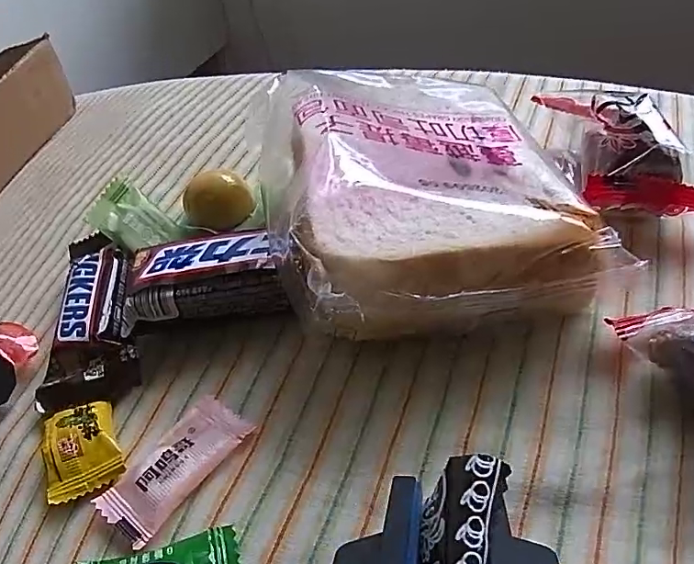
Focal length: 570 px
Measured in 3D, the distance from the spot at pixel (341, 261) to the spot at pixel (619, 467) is 8.6 centimeters.
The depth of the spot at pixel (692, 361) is 12.1 centimeters.
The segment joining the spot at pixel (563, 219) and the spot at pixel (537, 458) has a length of 6.2 centimeters.
